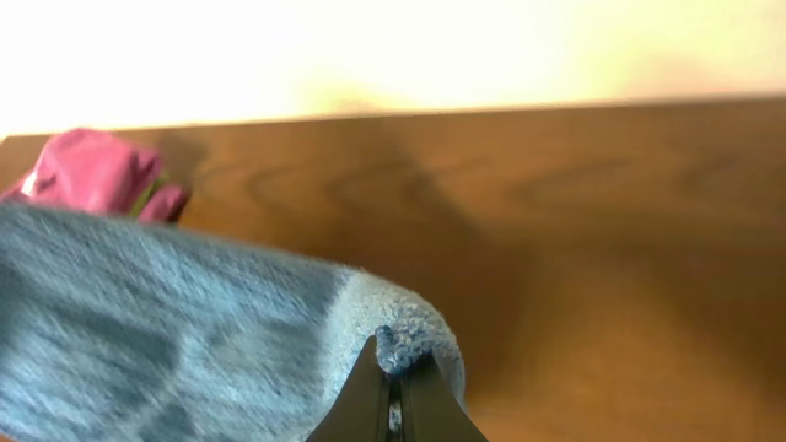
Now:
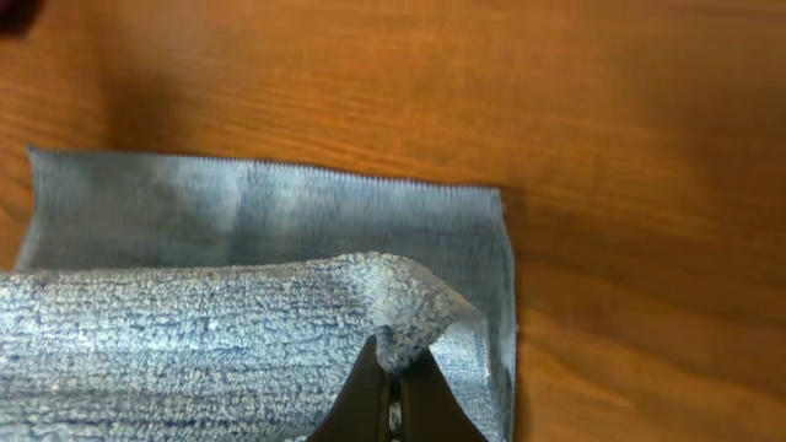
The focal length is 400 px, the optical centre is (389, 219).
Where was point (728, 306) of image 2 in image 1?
out of view
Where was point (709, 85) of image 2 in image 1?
[596, 298]
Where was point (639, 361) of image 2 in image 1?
out of view
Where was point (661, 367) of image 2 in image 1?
out of view
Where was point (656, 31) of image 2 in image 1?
[561, 262]
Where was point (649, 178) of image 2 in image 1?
[568, 364]
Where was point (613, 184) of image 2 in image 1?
[546, 370]
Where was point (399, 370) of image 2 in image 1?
on the gripper
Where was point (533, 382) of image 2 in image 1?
out of view
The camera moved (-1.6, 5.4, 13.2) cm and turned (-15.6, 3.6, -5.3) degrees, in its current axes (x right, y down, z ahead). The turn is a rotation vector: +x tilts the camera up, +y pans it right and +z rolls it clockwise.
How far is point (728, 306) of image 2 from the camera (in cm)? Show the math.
In image 1: out of view, so can't triangulate
Estimated depth ≈ 16.6 cm
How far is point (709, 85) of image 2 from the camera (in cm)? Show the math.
In image 1: (596, 298)
Lens distortion: small
With the camera's turn undone = (596, 298) rotated by (15.6, -3.6, 5.3) degrees = (558, 204)
Parallax in x = 558 − 709 = -151 px
Pixels from centre = 558 − 389 = 169 px
Depth = (focal length × move right − pixels from centre × move ahead) ÷ parallax = (400 × (-1.6) − 169 × 13.2) ÷ (-151) = (-640 − 2230.8) ÷ (-151) = -2870.8 ÷ (-151) = 19.0 cm
